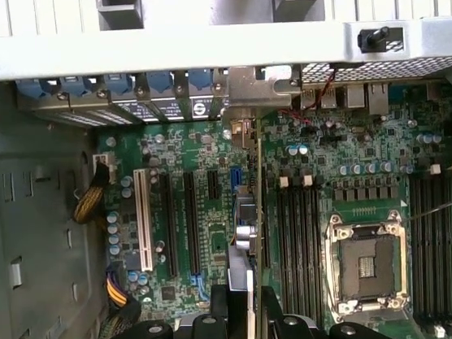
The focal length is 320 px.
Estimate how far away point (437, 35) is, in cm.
13.2
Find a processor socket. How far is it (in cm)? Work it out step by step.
Location: (365, 262)
Edges: (363, 224), (369, 311)
Span in pixels = √((369 − 363)² + (311 − 224)²) = 87 px
True span ≈ 8.0 cm
Distance from the camera = focal length × true span / span in pixels = 320 × 8.0 / 87 = 29.4 cm
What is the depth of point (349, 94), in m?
0.255
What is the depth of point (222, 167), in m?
0.281
